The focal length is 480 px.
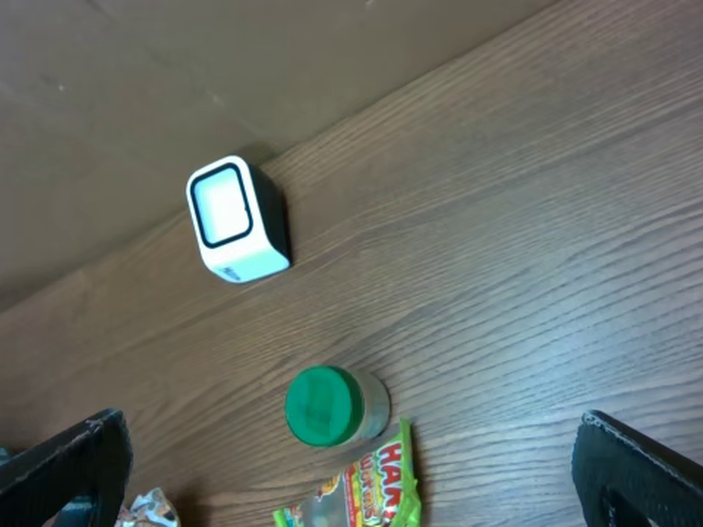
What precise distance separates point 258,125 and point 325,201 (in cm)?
12.1

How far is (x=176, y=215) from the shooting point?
671 millimetres

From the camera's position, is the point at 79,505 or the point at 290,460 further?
the point at 290,460

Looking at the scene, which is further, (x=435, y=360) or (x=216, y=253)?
(x=216, y=253)

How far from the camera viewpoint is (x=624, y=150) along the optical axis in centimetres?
41.8

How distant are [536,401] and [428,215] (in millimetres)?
204

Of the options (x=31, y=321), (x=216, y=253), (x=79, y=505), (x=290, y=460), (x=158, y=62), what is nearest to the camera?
(x=79, y=505)

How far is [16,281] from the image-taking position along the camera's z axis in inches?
30.45

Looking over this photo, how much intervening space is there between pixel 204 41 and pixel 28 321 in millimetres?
596

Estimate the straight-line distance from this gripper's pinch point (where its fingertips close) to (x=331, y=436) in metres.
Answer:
0.31

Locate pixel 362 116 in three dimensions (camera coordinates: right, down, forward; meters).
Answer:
(0.013, -0.175, 0.563)

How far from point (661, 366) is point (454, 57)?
368 mm

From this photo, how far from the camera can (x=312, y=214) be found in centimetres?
56.0

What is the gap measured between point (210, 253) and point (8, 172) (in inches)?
10.31

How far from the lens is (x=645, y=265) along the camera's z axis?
38.7cm

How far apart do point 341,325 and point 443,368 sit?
0.383ft

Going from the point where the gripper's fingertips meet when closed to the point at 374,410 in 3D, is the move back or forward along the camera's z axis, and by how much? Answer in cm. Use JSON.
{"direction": "forward", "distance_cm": 32.2}

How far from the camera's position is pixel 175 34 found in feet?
1.42

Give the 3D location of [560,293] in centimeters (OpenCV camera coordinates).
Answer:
(18.1, 2.6, 41.2)

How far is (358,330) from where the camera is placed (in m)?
0.49

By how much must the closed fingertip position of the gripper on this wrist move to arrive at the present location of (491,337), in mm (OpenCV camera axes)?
(127, 32, 335)

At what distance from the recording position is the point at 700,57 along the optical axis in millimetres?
409

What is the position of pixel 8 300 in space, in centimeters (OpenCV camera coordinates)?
(-60.2, 6.5, 82.2)

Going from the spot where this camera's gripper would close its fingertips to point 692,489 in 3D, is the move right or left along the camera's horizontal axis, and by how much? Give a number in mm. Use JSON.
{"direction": "right", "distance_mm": 47}

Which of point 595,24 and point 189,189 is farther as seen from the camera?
point 189,189

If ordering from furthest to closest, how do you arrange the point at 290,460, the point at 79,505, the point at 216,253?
the point at 216,253 → the point at 290,460 → the point at 79,505

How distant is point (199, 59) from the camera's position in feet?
1.52
